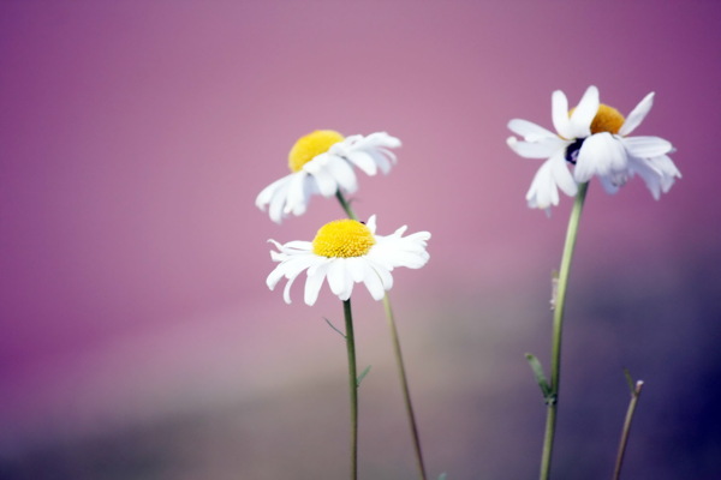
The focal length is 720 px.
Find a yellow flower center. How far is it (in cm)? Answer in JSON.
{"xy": [343, 239], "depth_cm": 19.5}
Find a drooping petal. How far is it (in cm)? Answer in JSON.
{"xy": [536, 147], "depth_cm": 19.8}
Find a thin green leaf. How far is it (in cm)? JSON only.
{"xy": [541, 377], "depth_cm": 18.2}
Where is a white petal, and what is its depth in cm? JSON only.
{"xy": [647, 147], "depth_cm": 19.5}
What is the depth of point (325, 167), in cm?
22.8
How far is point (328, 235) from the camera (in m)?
0.196
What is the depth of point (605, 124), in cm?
20.1
